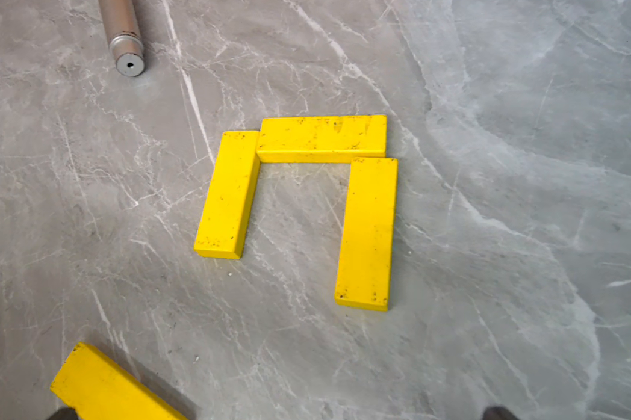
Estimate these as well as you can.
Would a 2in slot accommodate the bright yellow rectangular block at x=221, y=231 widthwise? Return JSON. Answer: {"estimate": true}
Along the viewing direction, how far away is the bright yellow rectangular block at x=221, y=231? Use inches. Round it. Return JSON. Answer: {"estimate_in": 11}
